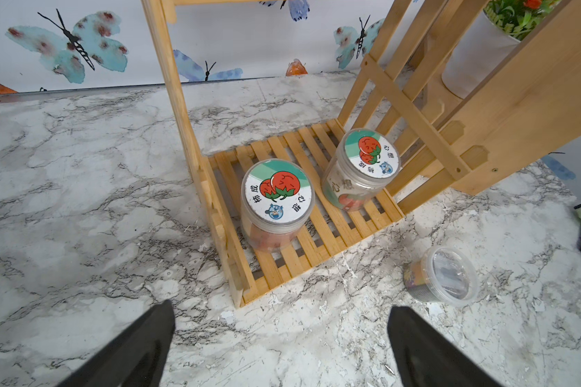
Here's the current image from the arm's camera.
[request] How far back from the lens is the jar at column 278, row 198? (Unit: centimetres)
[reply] 25.1
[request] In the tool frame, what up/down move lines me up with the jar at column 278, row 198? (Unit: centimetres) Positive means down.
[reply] 3.8
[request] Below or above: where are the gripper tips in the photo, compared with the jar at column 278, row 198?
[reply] below
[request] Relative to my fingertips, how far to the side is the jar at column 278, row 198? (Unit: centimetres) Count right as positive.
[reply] -0.2
